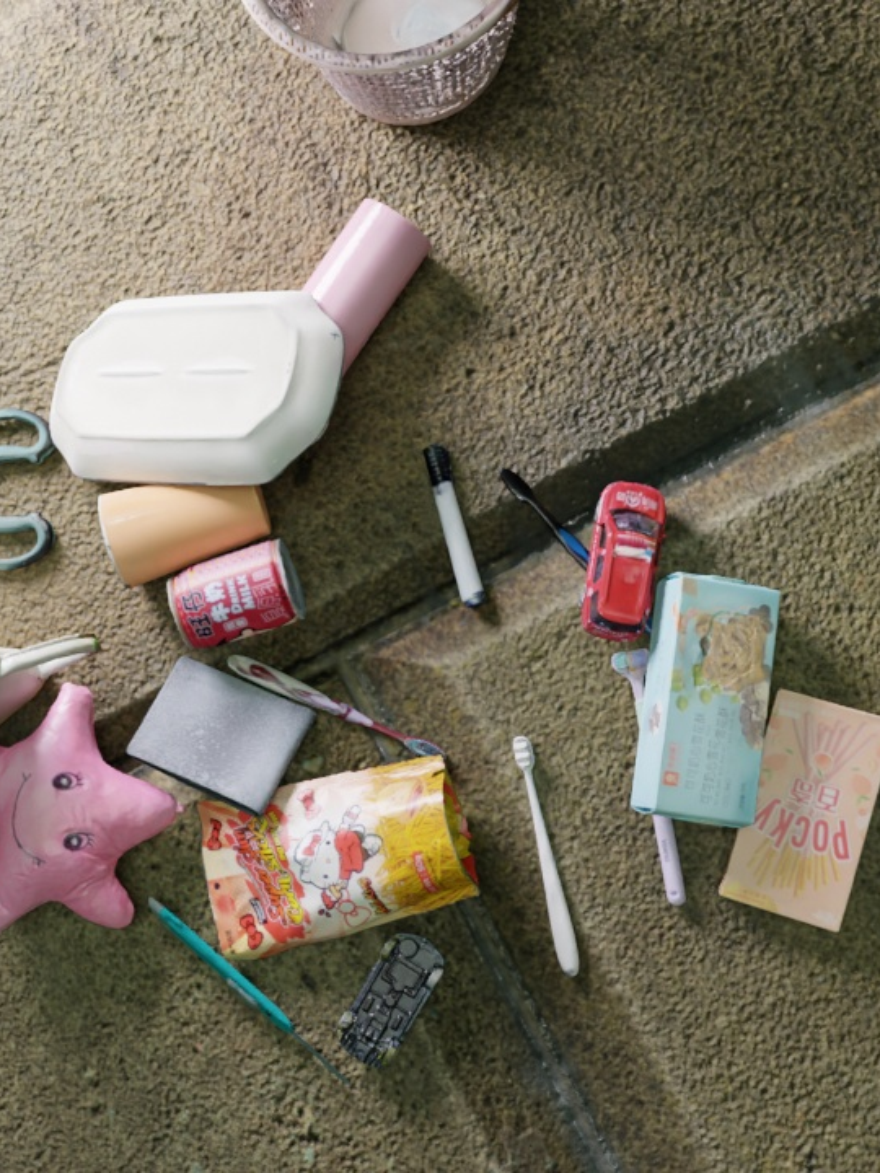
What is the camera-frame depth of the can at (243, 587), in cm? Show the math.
Edge pixels: (173, 618), (297, 575)
Actual span across the view ≈ 10.2 cm
Span in pixels = √((297 − 173)² + (618 − 575)²) = 131 px
Focal length ≈ 1500 px
Depth = focal length × actual span / span in pixels = 1500 × 10.2 / 131 = 116.8 cm
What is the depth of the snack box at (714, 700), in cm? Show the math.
Edge pixels: (720, 576), (685, 820)
Actual span across the view ≈ 17.7 cm
Span in pixels = √((720 − 685)² + (820 − 576)²) = 246 px
Depth = focal length × actual span / span in pixels = 1500 × 17.7 / 246 = 107.9 cm
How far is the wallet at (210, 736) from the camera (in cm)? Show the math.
Edge pixels: (153, 700), (288, 766)
Actual span across the view ≈ 11.7 cm
Span in pixels = √((288 − 153)² + (766 − 700)²) = 150 px
Depth = focal length × actual span / span in pixels = 1500 × 11.7 / 150 = 117.0 cm
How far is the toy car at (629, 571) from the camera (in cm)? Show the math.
Edge pixels: (635, 482), (610, 640)
Actual span across the view ≈ 11.8 cm
Span in pixels = √((635 − 610)² + (640 − 482)²) = 160 px
Depth = focal length × actual span / span in pixels = 1500 × 11.8 / 160 = 110.6 cm
